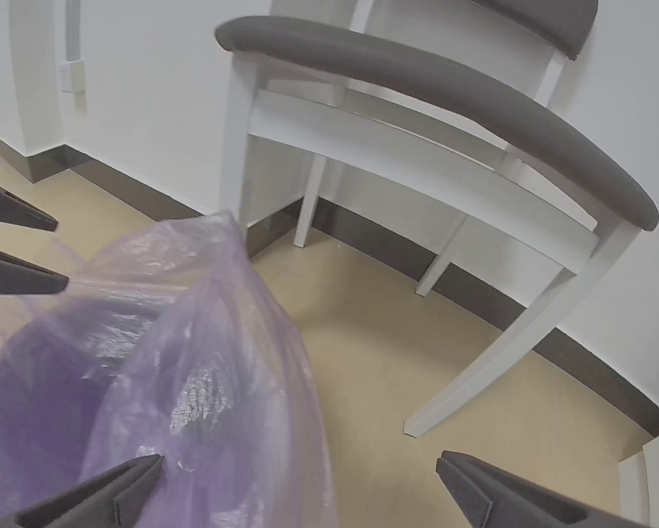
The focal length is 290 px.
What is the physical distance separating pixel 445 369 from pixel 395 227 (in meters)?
0.351

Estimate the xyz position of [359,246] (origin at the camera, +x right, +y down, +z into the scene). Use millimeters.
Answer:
(79, -47, 796)

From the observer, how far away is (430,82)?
0.168m

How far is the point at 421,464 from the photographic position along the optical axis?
391mm

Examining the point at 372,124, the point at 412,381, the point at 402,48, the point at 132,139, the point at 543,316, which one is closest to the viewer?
the point at 402,48

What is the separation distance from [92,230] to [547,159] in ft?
2.731

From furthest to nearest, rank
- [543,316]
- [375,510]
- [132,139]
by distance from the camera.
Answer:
[132,139], [375,510], [543,316]

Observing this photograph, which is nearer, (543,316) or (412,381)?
(543,316)

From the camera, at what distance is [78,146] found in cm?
70.1

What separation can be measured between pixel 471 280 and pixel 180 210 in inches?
27.71

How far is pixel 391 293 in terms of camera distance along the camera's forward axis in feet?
2.289

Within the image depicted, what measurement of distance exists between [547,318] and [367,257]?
55.1 centimetres

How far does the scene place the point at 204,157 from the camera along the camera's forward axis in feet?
1.720

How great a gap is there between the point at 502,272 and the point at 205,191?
2.232 feet

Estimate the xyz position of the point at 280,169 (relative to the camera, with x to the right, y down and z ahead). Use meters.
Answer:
(-0.100, -0.200, 0.610)

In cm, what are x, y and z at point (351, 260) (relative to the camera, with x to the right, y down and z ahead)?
(5.5, -0.8, 75.3)

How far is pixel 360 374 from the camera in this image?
497 millimetres

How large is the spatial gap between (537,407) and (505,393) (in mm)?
99

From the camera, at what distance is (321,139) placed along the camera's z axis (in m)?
0.230

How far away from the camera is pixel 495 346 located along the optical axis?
30.7 centimetres

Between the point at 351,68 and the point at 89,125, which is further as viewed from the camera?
the point at 89,125

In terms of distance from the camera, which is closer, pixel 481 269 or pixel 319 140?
pixel 319 140

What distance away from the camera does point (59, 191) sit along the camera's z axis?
68.4 centimetres
